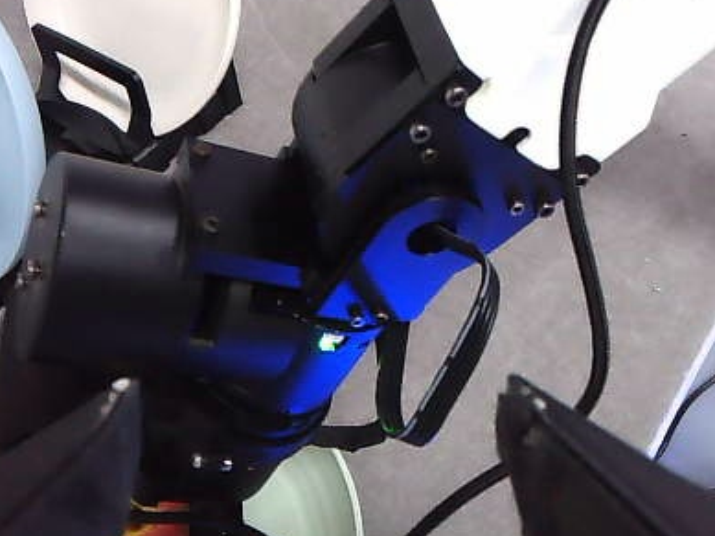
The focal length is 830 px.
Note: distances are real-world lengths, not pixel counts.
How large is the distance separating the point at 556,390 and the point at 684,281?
108mm

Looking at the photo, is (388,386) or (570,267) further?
(570,267)

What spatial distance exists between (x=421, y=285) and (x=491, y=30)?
2.86 inches

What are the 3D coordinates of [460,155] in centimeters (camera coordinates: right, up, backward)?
(2.6, 2.9, -21.0)

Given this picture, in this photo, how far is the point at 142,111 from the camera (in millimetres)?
545

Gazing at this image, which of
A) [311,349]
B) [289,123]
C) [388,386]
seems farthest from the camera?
[289,123]

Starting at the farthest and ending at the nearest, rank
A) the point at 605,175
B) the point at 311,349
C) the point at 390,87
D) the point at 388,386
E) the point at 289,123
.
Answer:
the point at 289,123 > the point at 605,175 > the point at 388,386 > the point at 311,349 > the point at 390,87

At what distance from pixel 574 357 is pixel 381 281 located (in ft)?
0.896

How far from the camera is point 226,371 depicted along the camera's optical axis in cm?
23.4

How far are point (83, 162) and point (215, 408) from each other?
83mm

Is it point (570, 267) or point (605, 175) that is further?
point (605, 175)

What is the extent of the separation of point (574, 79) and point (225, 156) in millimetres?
95

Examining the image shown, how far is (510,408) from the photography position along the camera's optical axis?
0.127 m

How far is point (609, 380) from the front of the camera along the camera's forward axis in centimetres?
46.2

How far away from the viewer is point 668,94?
58.8 cm

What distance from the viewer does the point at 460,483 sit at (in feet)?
1.416

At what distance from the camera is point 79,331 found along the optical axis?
212 mm

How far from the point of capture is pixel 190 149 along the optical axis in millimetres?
228

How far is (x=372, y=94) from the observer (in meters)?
0.214

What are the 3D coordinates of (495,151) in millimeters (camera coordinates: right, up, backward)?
(35, 30, -212)

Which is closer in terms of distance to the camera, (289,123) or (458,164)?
(458,164)

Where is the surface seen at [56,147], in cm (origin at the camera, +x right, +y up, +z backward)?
(-21.6, 8.6, -58.8)

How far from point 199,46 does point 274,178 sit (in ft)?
1.117
